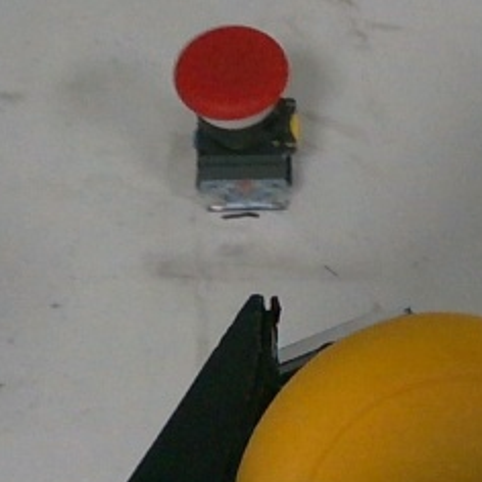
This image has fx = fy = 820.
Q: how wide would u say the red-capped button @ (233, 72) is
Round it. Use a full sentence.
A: The true width of the red-capped button @ (233, 72) is 4 cm.
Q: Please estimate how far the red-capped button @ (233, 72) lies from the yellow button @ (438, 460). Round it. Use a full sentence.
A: The estimated distance from the yellow button @ (438, 460) to the red-capped button @ (233, 72) is 21 cm.
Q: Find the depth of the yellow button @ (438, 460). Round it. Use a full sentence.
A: From the viewpoint of this photo, the yellow button @ (438, 460) is 7 cm away.
